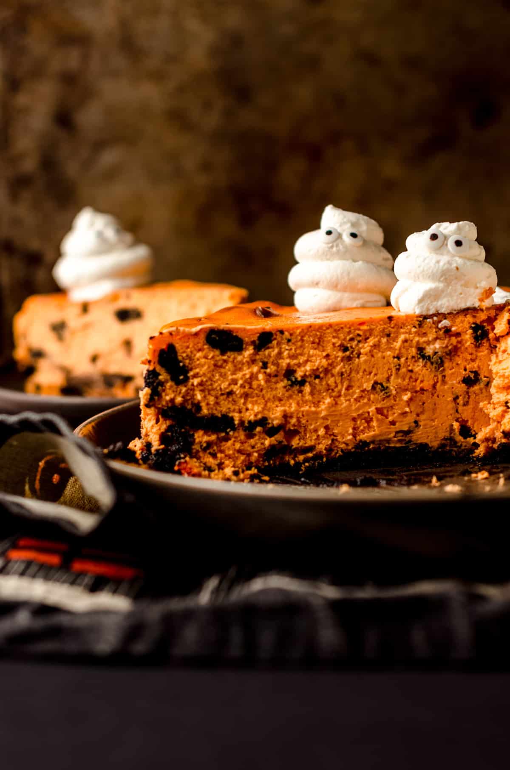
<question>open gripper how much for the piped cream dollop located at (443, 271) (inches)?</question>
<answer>1.3 inches</answer>
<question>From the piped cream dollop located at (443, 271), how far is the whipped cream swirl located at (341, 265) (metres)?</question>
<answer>0.041 metres</answer>
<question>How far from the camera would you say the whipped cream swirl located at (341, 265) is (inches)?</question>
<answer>15.1 inches</answer>
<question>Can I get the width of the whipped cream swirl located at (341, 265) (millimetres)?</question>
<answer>36 millimetres</answer>
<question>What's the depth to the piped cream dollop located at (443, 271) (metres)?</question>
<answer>0.357 metres</answer>
